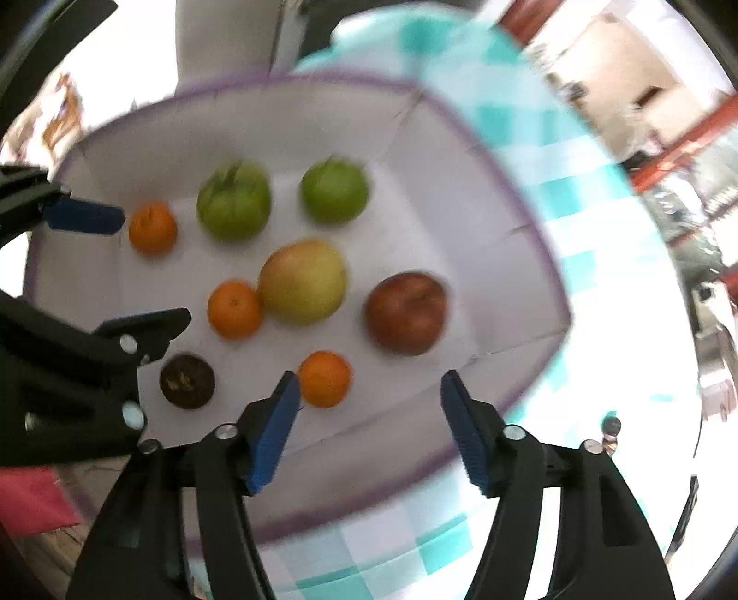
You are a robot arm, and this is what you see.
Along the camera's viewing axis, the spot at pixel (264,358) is 199 millimeters out.
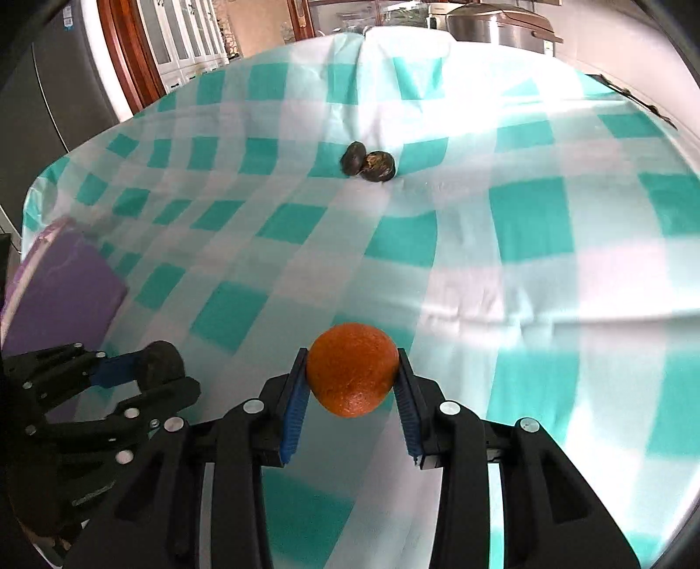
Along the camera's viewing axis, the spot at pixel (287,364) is 167 millimeters out.
